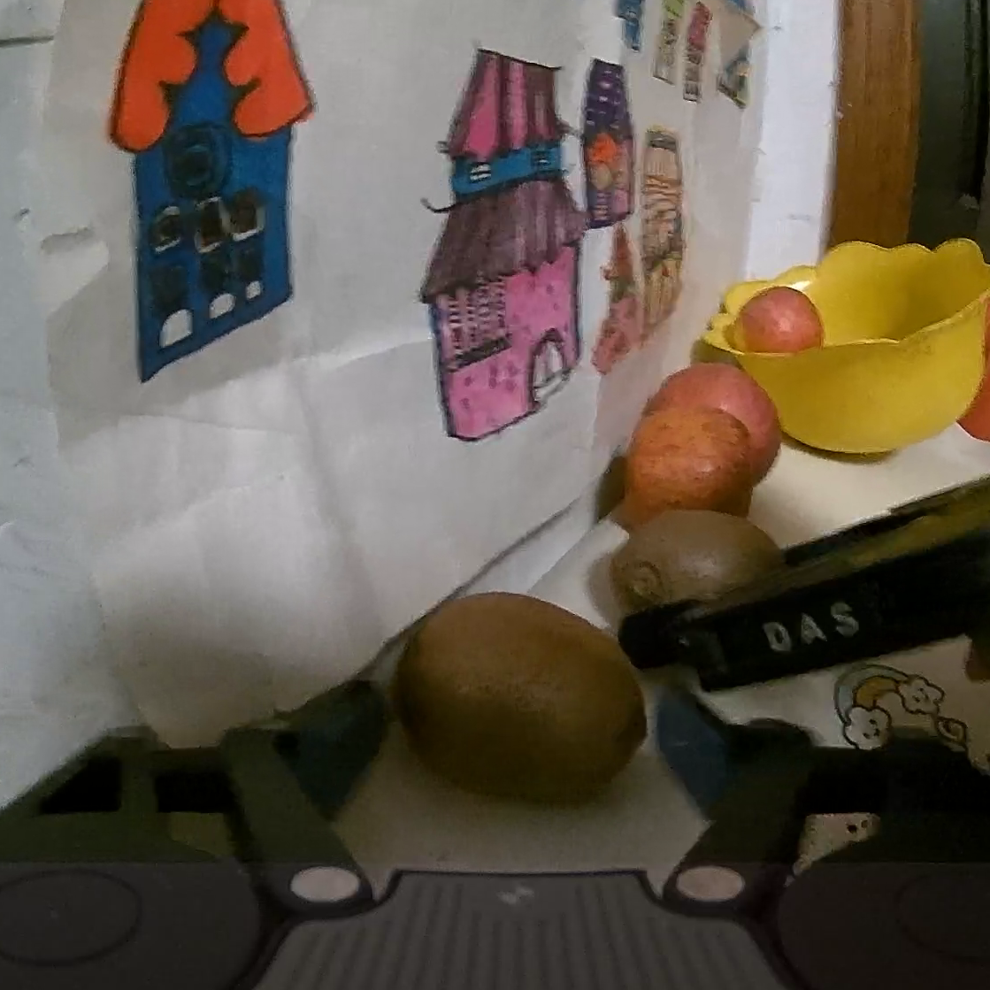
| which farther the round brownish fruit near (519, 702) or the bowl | bowl |
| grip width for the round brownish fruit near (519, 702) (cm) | 6.1 |
